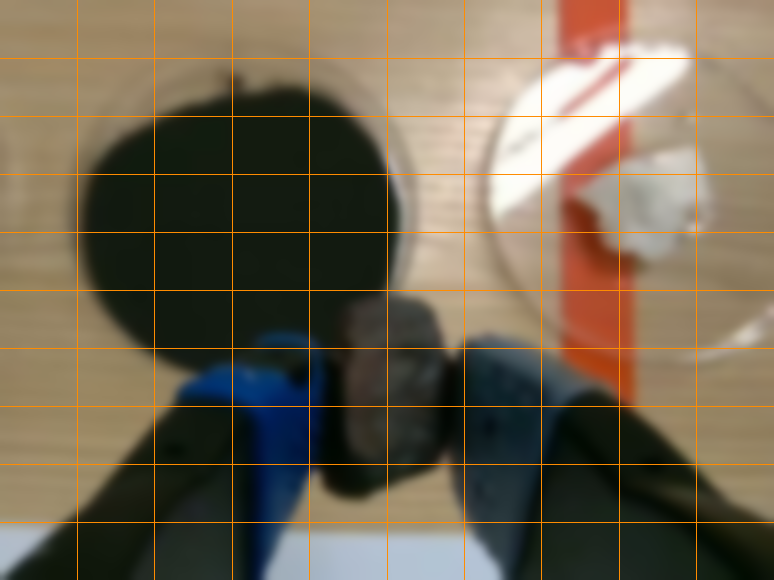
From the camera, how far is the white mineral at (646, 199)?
204 mm
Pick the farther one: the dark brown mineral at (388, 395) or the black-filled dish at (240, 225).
The black-filled dish
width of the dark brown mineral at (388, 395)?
20 mm
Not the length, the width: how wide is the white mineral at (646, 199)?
32 mm
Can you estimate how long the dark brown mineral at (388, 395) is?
32 mm
